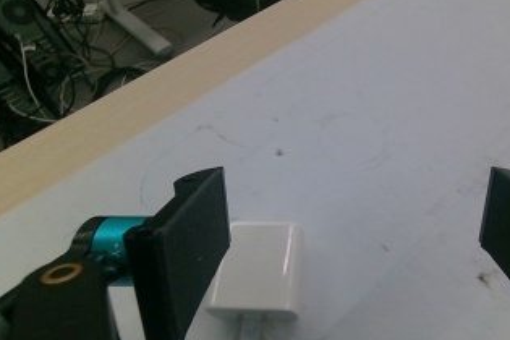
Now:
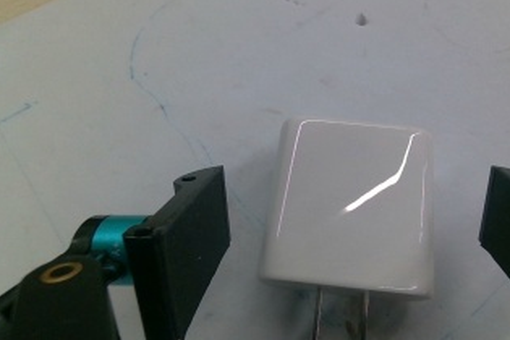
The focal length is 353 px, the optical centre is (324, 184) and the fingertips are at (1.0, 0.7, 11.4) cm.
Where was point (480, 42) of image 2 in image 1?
[351, 159]
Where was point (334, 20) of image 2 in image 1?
[262, 154]
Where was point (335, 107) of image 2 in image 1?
[261, 210]
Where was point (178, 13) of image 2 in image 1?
[170, 160]
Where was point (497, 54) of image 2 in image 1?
[361, 166]
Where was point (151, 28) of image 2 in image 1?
[153, 170]
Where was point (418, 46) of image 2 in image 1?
[313, 166]
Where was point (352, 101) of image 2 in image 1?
[271, 205]
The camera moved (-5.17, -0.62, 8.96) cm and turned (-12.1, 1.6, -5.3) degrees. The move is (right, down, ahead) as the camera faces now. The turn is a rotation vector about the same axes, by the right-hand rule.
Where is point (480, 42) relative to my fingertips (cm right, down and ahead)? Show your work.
Match in image 1: (351, 159)
Lens distortion: small
Corrected for the turn = (351, 159) rotated by (12.1, -1.6, 5.3) degrees = (348, 84)
Disparity in x = 348 - 480 = -132 px
Pixels from centre = 348 - 324 = 24 px
Depth = (focal length * move right - pixels from centre * move ahead) / disparity = (353 * (-5.17) - 24 * 8.96) / (-132) = (-1825.01 - 215.04) / (-132) = -2040.05 / (-132) = 15.5 cm
Right of the camera = (x - centre x) * depth / focal length = (480 - 324) * 15.5 / 353 = 6.8 cm
Down from the camera = (y - centre y) * depth / focal length = (42 - 184) * 15.5 / 353 = -6.2 cm
Offset = (right, down, depth) - fingertips = (6.8, -6.2, 15.5) - (1.0, 0.7, 11.4) = (5.8, -6.9, 4.1) cm
Between the fingers? no
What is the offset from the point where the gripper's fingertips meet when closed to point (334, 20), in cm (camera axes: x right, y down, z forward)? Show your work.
Match in image 1: (262, 154)
Lens distortion: small
Corrected for the turn = (262, 154) rotated by (12.1, -1.6, 5.3) degrees = (256, 70)
Disparity in x = 256 - 334 = -78 px
Pixels from centre = 256 - 324 = -68 px
Depth = (focal length * move right - pixels from centre * move ahead) / disparity = (353 * (-5.17) - (-68) * 8.96) / (-78) = (-1825.01 - (-609.28)) / (-78) = -1215.73 / (-78) = 15.6 cm
Right of the camera = (x - centre x) * depth / focal length = (334 - 324) * 15.6 / 353 = 0.4 cm
Down from the camera = (y - centre y) * depth / focal length = (20 - 184) * 15.6 / 353 = -7.2 cm
Offset = (right, down, depth) - fingertips = (0.4, -7.2, 15.6) - (1.0, 0.7, 11.4) = (-0.6, -7.9, 4.2) cm
Between the fingers? no
